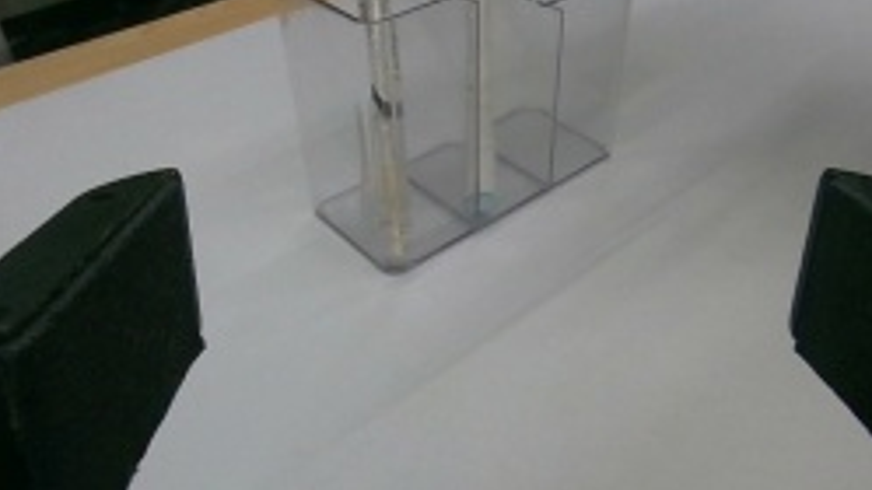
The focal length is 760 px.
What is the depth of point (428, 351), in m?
0.261
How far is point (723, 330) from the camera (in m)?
0.263
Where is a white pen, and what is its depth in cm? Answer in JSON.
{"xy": [383, 113], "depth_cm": 24.8}
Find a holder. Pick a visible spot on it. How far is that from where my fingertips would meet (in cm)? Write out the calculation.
Where the fingertips would meet: pixel (509, 259), depth: about 11.2 cm
Holder: pixel (499, 61), depth: about 26.6 cm
Ahead = object depth - fingertip depth = 26.6 - 11.2 = 15.4 cm
Right of the fingertips: about 1.0 cm
Down from the fingertips: about -6.6 cm
Total distance = sqrt(ahead^2 + right^2 + down^2) = sqrt(15.4^2 + 1.0^2 + (-6.6)^2) = 16.8 cm
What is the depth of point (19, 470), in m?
0.066
